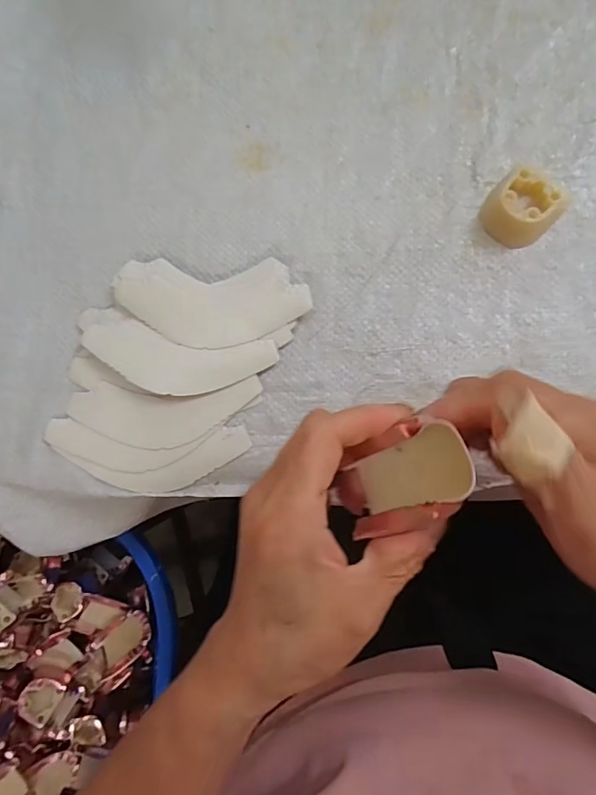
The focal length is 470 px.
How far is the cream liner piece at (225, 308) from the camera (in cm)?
28.6
